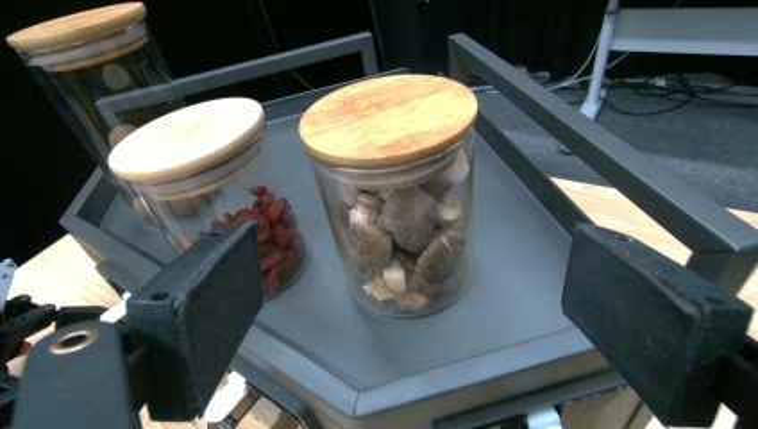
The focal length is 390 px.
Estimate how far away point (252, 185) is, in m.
0.170
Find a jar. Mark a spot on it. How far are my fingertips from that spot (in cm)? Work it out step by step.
Where the fingertips would meet: pixel (409, 236), depth ≈ 11.2 cm
Jar: pixel (385, 131), depth ≈ 13.5 cm
Ahead = object depth - fingertip depth = 13.5 - 11.2 = 2.3 cm
Right of the fingertips ≈ -0.6 cm
Down from the fingertips ≈ -3.5 cm
Distance = √(ahead² + right² + down²) = √(2.3² + (-0.6)² + (-3.5)²) = 4.2 cm
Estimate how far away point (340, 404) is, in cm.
13.3
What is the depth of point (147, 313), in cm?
6.1
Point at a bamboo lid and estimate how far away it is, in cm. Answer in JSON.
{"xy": [74, 29], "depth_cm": 18.8}
